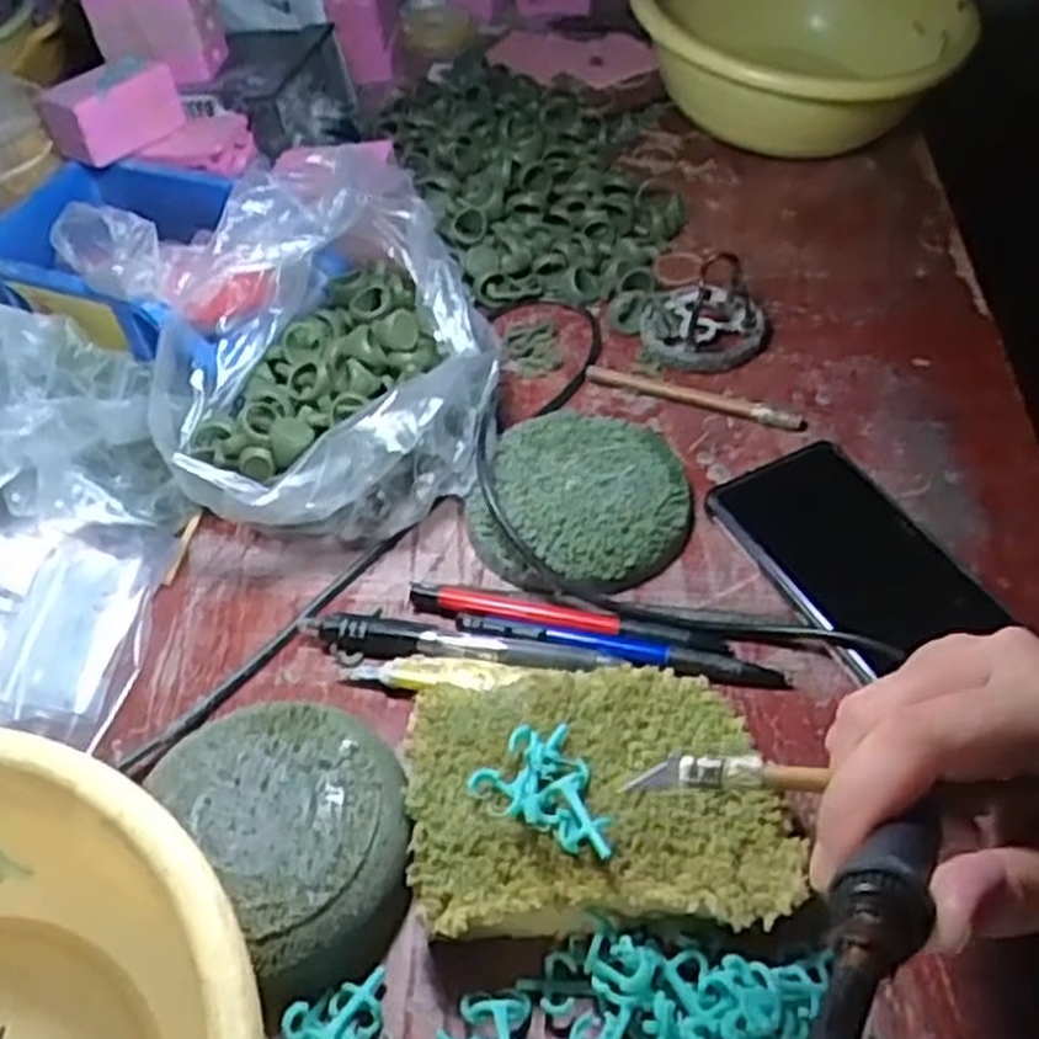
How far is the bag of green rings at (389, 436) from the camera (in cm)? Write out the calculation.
Opposite edges: (338, 146), (338, 542)
Physical size: about 20.1 cm
Size in the image = 542 - 146 = 396 px
Focal length: about 980 px
Distance = focal length * physical size / size in the image = 980 * 20.1 / 396 = 49.7 cm
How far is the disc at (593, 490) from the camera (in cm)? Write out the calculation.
Opposite edges: (464, 502), (693, 502)
Physical size: about 11.0 cm
Size in the image = 693 - 464 = 229 px
Distance = focal length * physical size / size in the image = 980 * 11.0 / 229 = 47.1 cm
